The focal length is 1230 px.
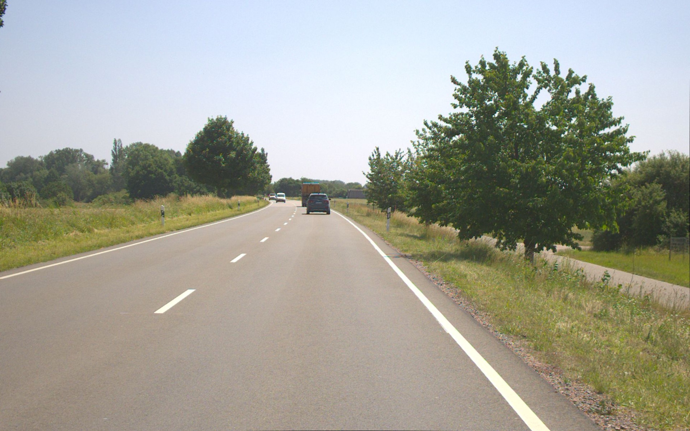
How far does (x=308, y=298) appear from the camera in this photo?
59.1 feet

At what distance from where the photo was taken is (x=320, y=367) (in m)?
10.8

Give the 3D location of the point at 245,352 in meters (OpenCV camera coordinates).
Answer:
(-0.93, 1.35, 11.82)

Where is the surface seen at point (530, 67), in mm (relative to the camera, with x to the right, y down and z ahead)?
(4905, -3737, 32192)

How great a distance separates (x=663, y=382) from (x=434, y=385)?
2188mm

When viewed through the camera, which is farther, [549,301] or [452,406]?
[549,301]

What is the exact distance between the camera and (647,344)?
47.0 feet

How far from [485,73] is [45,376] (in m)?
25.0

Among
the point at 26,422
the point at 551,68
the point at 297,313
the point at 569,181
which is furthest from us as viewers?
the point at 551,68

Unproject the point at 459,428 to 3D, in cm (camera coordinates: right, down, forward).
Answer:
(77, 143, 817)

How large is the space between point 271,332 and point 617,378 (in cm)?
421

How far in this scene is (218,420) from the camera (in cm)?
825

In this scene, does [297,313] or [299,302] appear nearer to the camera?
[297,313]

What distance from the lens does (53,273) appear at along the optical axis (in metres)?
22.5

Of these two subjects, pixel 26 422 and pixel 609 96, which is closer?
pixel 26 422

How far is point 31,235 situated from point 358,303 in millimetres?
18853

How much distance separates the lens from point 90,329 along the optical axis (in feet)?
44.9

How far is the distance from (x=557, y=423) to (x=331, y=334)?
5.33 meters

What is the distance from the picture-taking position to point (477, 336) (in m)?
13.2

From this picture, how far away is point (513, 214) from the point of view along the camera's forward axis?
32.2 m

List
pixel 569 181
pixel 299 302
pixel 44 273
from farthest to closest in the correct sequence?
pixel 569 181 > pixel 44 273 > pixel 299 302

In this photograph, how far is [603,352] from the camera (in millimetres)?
13067

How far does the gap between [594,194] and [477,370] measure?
2090 cm
